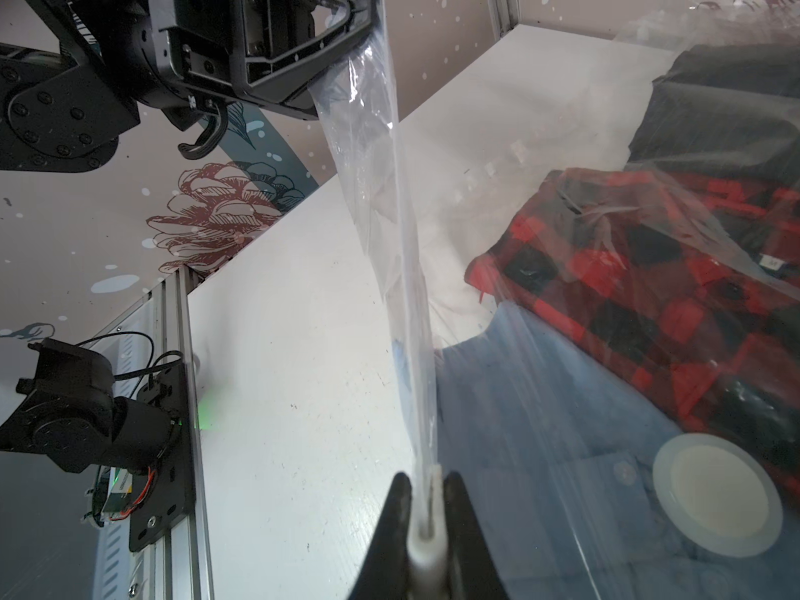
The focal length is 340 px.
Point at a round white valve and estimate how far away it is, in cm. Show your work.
Position in the image: (714, 488)
Endpoints: (681, 531), (753, 459)
Size in the image = sqrt((753 - 681)^2 + (531 - 459)^2) = 102 px
Physical size ≈ 5.5 cm
Depth = focal length * physical size / size in the image = 340 * 5.5 / 102 = 18.3 cm
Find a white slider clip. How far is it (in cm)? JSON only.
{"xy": [426, 545], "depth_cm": 6.9}
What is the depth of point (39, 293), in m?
0.527
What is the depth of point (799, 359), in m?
0.202
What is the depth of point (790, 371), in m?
0.201
